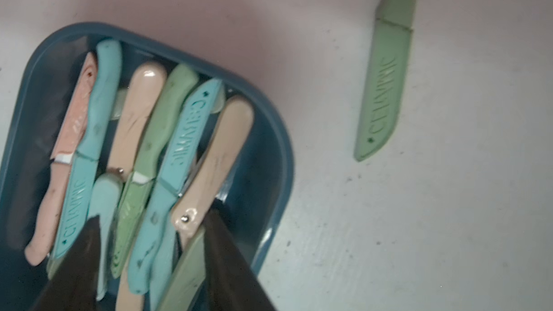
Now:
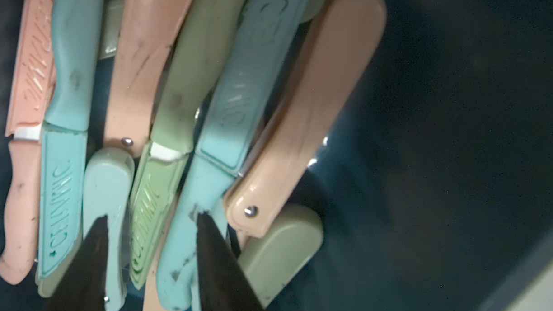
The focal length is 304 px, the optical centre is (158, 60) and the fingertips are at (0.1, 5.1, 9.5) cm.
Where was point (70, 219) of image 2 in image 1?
[79, 218]
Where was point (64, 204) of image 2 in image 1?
[77, 207]
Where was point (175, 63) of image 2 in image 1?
[149, 126]
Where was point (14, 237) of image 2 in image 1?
[41, 228]
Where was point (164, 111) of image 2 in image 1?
[142, 152]
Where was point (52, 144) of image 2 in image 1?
[77, 166]
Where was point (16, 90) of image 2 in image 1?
[62, 131]
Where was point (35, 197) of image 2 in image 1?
[61, 199]
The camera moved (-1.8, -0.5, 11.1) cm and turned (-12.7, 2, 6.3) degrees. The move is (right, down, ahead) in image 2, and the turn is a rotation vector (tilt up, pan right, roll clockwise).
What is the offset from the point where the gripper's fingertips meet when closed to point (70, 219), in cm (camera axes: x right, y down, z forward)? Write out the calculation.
Same point in image 1: (79, 218)
Lens distortion: small, but non-square pixels can throw off triangulation
Depth by eye: about 15.1 cm
Right of the camera: about -4.4 cm
Down from the camera: about 7.4 cm
From the fingertips = (right, down, depth) - fingertips = (-4.4, 7.4, 15.1) - (0.1, 5.1, 9.5) = (-4.5, 2.3, 5.6) cm
Between the fingers? no
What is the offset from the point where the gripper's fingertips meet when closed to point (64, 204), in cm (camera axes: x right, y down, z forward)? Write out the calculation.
Same point in image 1: (77, 207)
Lens distortion: small, but non-square pixels can throw off triangulation
Depth by eye: about 14.7 cm
Right of the camera: about -4.5 cm
Down from the camera: about 6.5 cm
From the fingertips = (right, down, depth) - fingertips = (-4.5, 6.5, 14.7) - (0.1, 5.1, 9.5) = (-4.6, 1.4, 5.2) cm
Between the fingers? no
